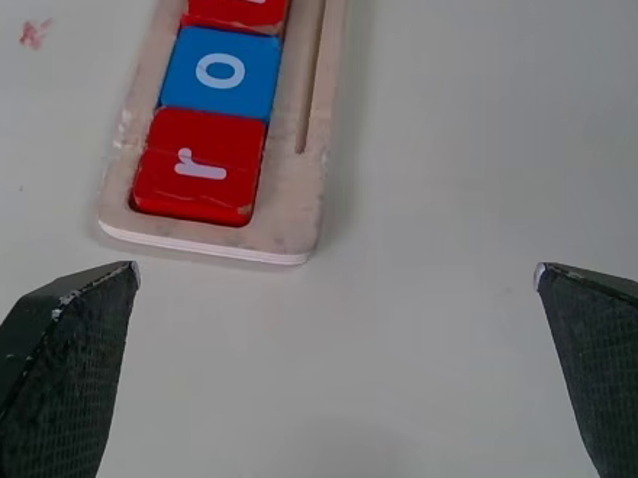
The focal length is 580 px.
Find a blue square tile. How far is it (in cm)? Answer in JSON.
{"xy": [221, 71], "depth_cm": 16.6}
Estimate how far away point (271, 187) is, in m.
0.156
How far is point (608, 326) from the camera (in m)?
0.081
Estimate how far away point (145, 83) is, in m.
0.167
